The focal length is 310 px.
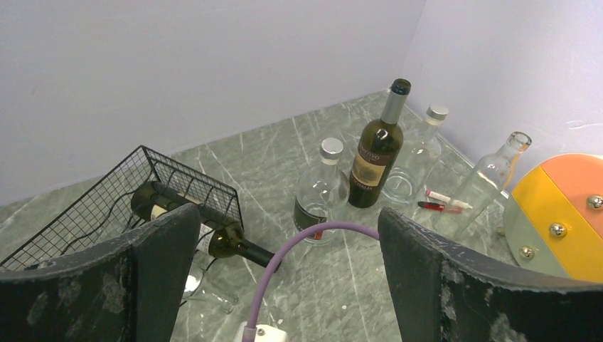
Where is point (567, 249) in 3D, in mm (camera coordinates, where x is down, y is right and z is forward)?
(122, 431, 490)

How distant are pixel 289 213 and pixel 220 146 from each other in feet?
0.831

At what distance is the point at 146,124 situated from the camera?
25.44 inches

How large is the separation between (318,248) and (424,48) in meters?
0.631

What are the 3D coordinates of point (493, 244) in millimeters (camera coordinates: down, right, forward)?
(147, 401, 632)

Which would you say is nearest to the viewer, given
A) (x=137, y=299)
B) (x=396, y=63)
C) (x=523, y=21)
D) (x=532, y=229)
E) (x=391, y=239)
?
(x=137, y=299)

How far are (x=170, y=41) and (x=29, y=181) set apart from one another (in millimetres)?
397

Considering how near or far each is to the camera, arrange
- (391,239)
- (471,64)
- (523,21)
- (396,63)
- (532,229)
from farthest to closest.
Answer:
(396,63) > (471,64) > (523,21) > (532,229) > (391,239)

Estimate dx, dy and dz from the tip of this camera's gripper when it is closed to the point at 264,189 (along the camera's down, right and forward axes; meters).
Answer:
(0.018, -0.073, 0.530)

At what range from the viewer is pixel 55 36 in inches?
18.56

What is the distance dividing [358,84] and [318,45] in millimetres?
204

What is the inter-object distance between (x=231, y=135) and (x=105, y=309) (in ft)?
2.385

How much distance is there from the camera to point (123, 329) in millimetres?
83

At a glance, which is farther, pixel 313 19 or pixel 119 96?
pixel 313 19

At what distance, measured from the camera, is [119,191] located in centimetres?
64.6

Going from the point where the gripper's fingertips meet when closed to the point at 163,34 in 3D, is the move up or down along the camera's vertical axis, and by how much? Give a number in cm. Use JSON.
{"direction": "up", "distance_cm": 26.5}

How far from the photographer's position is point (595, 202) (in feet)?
1.447

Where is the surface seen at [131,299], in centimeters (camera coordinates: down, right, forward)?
(3.6, -4.8, 8.7)

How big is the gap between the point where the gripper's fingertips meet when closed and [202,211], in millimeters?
434

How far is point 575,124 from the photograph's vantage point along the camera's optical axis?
599 millimetres

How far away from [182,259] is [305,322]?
0.442 m

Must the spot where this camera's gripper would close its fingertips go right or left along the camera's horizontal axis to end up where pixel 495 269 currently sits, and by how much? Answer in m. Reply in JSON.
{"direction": "right", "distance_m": 0.054}

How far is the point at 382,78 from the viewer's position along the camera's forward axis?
0.919 metres

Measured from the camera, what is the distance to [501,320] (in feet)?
0.198

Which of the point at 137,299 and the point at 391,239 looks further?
the point at 391,239

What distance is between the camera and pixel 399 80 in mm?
471
